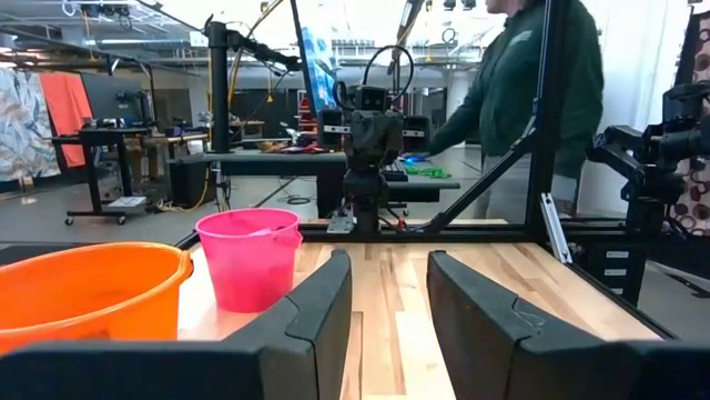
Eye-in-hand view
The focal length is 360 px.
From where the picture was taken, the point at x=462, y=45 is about 465.6 cm away.
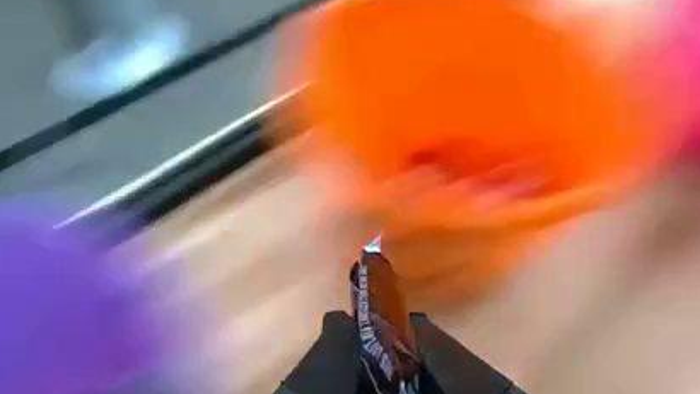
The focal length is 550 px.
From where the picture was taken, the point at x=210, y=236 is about 37.2 cm away.
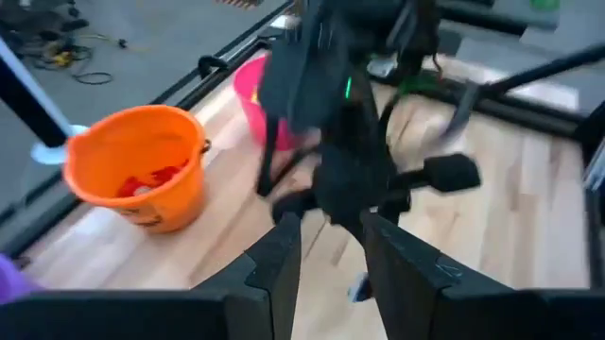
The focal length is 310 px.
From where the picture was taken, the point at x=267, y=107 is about 20.9 cm away.
